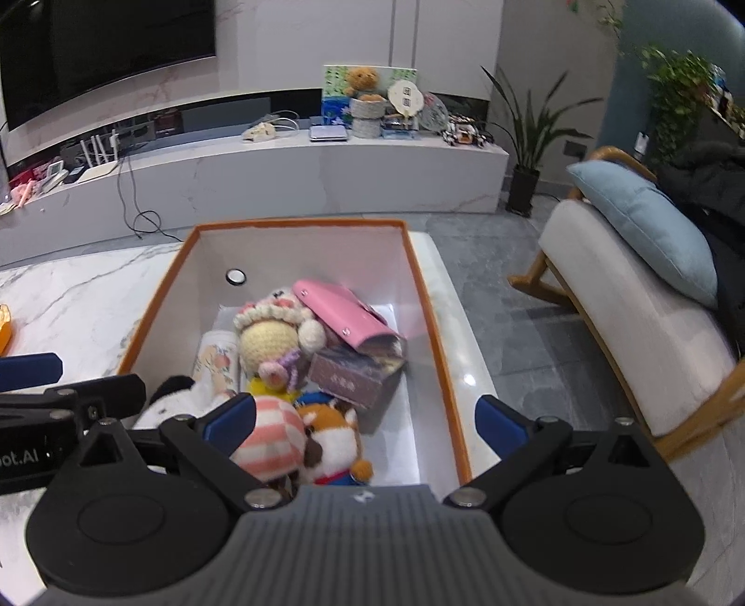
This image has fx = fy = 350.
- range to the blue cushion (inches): 17.9
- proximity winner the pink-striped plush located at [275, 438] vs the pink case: pink-striped plush
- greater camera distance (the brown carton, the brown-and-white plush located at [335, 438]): brown carton
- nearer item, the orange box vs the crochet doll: crochet doll
